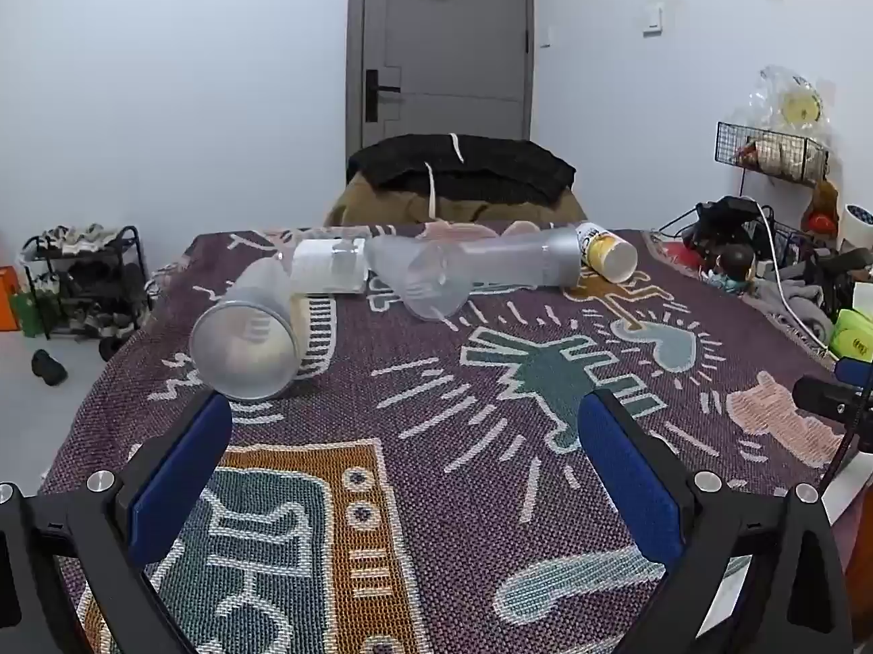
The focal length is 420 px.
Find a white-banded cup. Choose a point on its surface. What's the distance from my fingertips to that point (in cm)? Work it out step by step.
Where the fingertips would meet: pixel (401, 377), depth ≈ 13.1 cm
White-banded cup: pixel (327, 266), depth ≈ 46.7 cm
Ahead = object depth − fingertip depth = 46.7 − 13.1 = 33.6 cm
Right of the fingertips ≈ -8.5 cm
Down from the fingertips ≈ -3.8 cm
Straight-line distance = √(ahead² + right² + down²) = √(33.6² + (-8.5)² + (-3.8)²) = 34.9 cm
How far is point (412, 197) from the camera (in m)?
0.860
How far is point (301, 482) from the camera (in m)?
0.234
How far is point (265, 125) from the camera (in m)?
1.655
